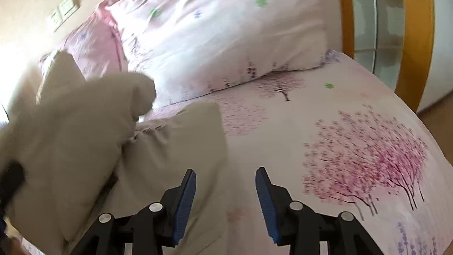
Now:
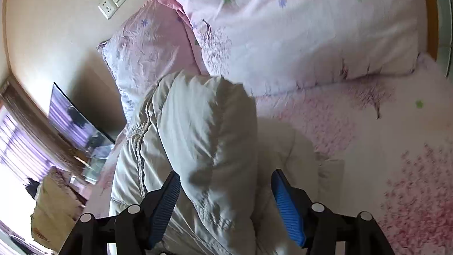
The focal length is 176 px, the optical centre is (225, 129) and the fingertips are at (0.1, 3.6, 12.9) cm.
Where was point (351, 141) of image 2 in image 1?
[262, 121]
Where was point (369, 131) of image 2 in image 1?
[280, 112]
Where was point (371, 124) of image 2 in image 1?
[281, 107]
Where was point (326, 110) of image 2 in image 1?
[236, 103]
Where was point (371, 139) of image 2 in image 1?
[281, 116]
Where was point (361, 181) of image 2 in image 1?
[275, 148]
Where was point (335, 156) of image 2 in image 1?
[246, 134]
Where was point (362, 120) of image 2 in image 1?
[271, 105]
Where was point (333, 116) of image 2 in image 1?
[243, 106]
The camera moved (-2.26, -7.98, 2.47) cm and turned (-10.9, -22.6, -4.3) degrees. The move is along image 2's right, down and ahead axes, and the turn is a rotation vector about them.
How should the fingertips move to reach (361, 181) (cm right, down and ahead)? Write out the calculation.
Same point in image 1: (275, 148)
Lens distortion: too large to triangulate
Estimated depth: about 17.6 cm
Right of the camera: about 18.1 cm
Down from the camera: about 6.9 cm
Offset = (right, down, depth) - fingertips = (18.1, 6.9, 17.6) - (0.1, 3.6, 12.9) = (18.0, 3.3, 4.7) cm
If I closed now, would that point be between the fingertips? no
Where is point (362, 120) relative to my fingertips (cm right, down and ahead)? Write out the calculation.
Same point in image 1: (271, 105)
Lens distortion: significant, but it mostly cancels in the depth
With the camera's turn undone = (271, 105) rotated by (10.9, 22.6, 4.3) degrees = (368, 67)
Parallax in y = 67 - 120 = -53 px
Pixels from centre = 67 - 129 = -62 px
Depth = (focal length * move down - pixels from centre * move ahead) / parallax = (176 * (-7.98) - (-62) * 2.47) / (-53) = (-1404.48 - (-153.14)) / (-53) = -1251.34 / (-53) = 23.6 cm
Right of the camera: about 23.7 cm
Down from the camera: about -1.6 cm
Offset = (right, down, depth) - fingertips = (23.7, -1.6, 23.6) - (0.1, 3.6, 12.9) = (23.6, -5.2, 10.7) cm
If I closed now, would that point be between the fingertips? no
